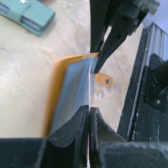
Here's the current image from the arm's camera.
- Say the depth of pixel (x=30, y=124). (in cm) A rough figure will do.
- Around 23 cm.
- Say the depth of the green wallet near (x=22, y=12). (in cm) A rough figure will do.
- Around 29 cm.
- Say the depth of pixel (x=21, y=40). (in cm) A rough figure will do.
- Around 29 cm.
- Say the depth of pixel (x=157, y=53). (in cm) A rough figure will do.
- Around 49 cm.
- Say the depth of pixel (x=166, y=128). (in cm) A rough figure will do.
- Around 34 cm.
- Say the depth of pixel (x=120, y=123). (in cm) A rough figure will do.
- Around 30 cm.
